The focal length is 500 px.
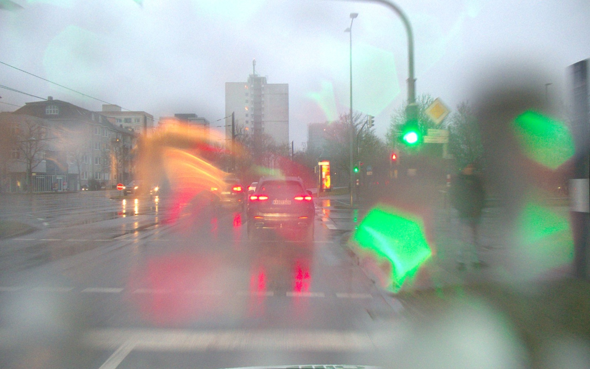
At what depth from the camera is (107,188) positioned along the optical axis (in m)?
44.8

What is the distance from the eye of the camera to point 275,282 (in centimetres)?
1255

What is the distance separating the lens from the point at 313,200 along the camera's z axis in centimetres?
1280

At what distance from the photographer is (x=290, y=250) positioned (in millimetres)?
12543

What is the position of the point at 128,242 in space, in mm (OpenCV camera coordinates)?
(-15573, 5298, 45205)

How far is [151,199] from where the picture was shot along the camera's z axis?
4311 cm

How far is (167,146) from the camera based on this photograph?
59585 mm

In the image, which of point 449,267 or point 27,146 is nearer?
point 449,267

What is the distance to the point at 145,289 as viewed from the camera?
6.99 m

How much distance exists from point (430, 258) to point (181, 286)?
18.4ft

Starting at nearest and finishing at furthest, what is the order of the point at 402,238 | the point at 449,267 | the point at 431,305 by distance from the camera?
the point at 431,305 → the point at 449,267 → the point at 402,238

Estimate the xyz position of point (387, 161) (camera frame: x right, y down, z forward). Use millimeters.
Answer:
(1942, -420, 11008)

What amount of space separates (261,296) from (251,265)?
772 mm

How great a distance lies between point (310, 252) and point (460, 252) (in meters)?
4.78

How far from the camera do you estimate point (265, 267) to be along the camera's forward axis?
12522 millimetres

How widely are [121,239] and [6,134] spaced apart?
38.8 metres

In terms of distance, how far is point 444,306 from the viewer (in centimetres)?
592

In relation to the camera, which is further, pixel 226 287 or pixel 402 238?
pixel 402 238

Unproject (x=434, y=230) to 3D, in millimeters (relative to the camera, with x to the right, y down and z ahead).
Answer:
(2909, 1014, 10711)

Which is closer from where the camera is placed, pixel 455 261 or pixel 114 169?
pixel 455 261

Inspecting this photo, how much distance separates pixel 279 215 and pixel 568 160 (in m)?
40.4

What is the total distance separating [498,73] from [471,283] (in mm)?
5341

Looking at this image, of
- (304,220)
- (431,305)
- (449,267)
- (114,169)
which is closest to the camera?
(431,305)
